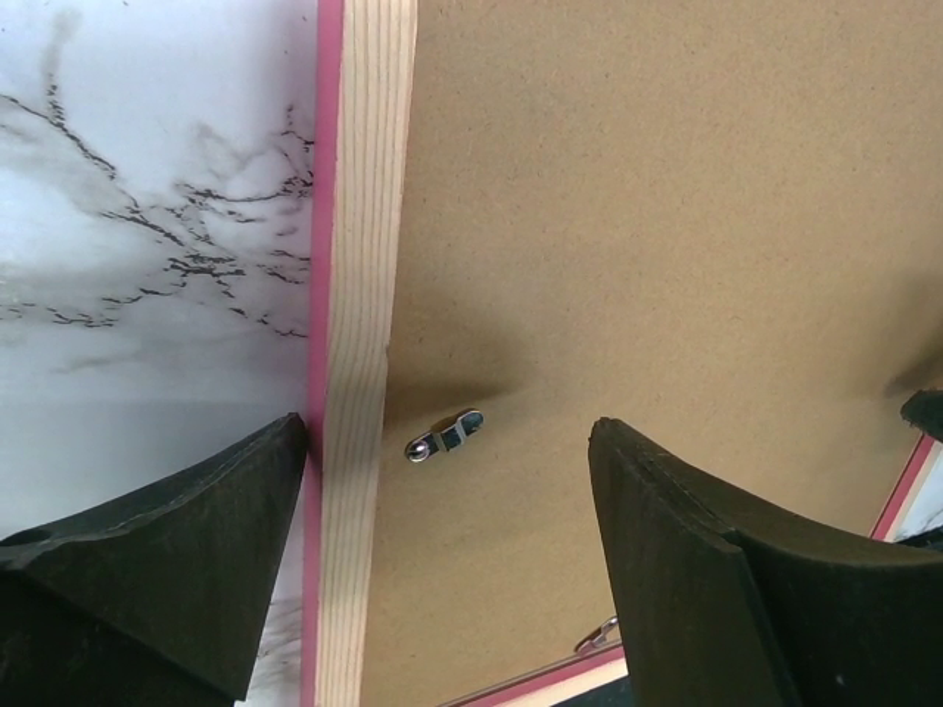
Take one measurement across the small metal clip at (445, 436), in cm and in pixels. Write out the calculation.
Actual size ≈ 2.5 cm
Endpoints: (406, 456), (482, 418)
Size in the image = √((482 − 406)² + (456 − 418)²) = 85 px
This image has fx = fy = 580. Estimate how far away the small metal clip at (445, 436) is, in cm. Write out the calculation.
Depth = focal length × actual size / size in the image = 580 × 2.5 / 85 = 17.1 cm
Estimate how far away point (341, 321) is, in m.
0.131
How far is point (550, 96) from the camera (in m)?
0.140
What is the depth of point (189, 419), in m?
0.139
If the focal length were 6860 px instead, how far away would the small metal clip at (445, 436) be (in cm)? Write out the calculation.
Depth = focal length × actual size / size in the image = 6860 × 2.5 / 85 = 201.8 cm
